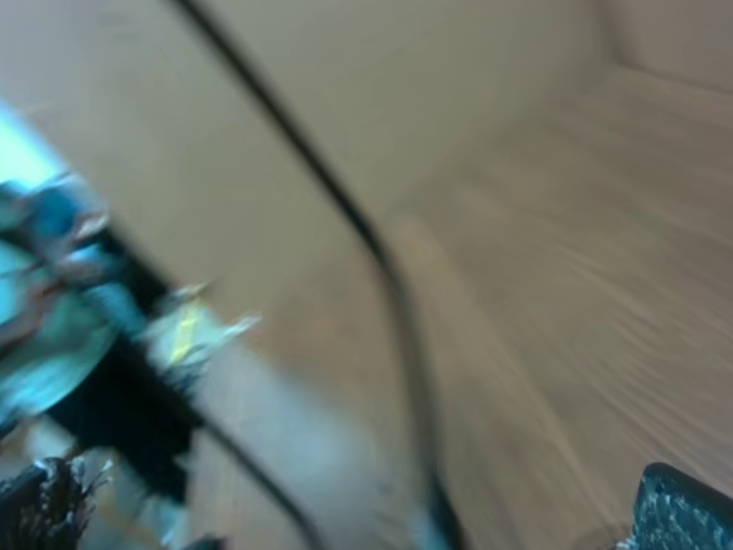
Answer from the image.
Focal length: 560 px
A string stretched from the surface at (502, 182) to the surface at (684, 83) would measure twenty-four centimetres.
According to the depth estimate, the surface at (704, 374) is forty-one centimetres from the camera.
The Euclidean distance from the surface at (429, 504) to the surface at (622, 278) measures twenty-seven centimetres.
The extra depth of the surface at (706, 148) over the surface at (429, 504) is eleven centimetres.
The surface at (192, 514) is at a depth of sixty-three centimetres.
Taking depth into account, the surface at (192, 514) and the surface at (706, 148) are sixty-nine centimetres apart.
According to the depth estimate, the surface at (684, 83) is sixty-seven centimetres from the camera.
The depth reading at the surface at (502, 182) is seventy-six centimetres.
